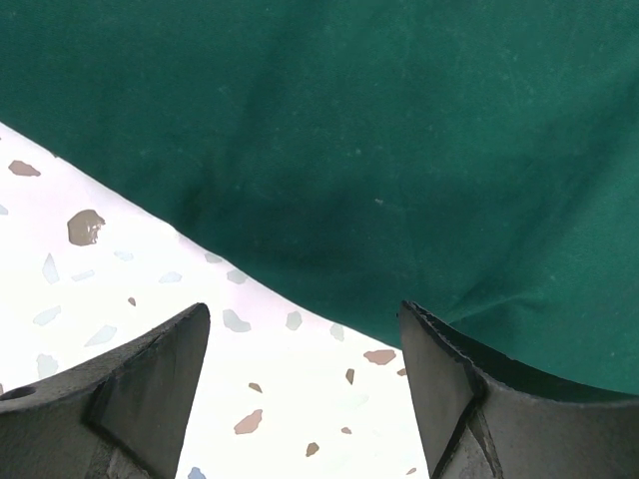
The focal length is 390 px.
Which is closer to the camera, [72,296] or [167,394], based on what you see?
[167,394]

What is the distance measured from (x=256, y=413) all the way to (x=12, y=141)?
18.4 cm

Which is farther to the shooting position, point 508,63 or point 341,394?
point 341,394

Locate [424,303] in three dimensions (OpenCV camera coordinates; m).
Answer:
(0.057, 0.035, 0.223)

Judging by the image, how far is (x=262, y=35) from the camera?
0.16 m

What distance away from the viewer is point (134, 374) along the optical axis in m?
0.09

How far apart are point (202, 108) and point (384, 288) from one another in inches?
5.12

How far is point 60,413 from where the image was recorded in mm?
62

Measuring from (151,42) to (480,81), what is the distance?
13.6 cm

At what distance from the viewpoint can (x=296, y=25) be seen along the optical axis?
0.16 meters

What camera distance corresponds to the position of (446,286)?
217 mm

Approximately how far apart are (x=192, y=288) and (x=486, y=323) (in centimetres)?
18.3

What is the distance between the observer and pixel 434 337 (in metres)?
0.10

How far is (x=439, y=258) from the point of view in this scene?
0.21 m

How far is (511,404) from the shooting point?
0.206 feet

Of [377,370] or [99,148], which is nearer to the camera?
[99,148]

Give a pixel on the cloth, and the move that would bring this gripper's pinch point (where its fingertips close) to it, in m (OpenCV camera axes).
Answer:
(348, 149), offset (0.019, -0.069, 0.037)

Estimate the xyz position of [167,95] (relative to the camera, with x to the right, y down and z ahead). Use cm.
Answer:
(-6.6, -6.2, 16.1)
